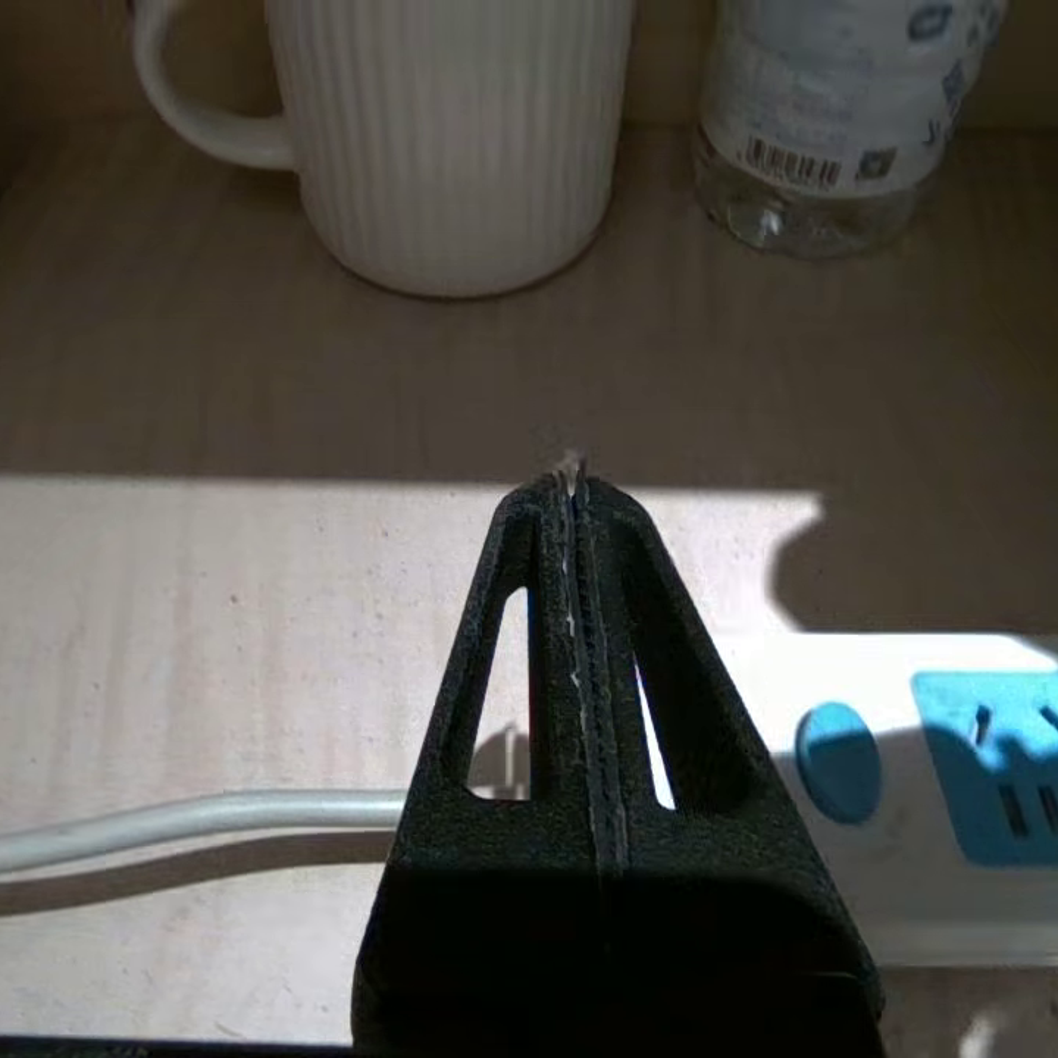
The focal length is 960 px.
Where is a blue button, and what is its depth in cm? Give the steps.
Position in the image: (838, 754)
Edges: (829, 702), (847, 823)
Span in the image = sqrt((847 - 829)^2 + (823 - 702)^2) = 122 px
True span: about 2.5 cm
Distance from the camera = focal length * true span / span in the image = 960 * 2.5 / 122 = 19.7 cm
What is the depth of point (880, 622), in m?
0.224
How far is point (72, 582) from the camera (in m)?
0.229
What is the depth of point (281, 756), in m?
0.206
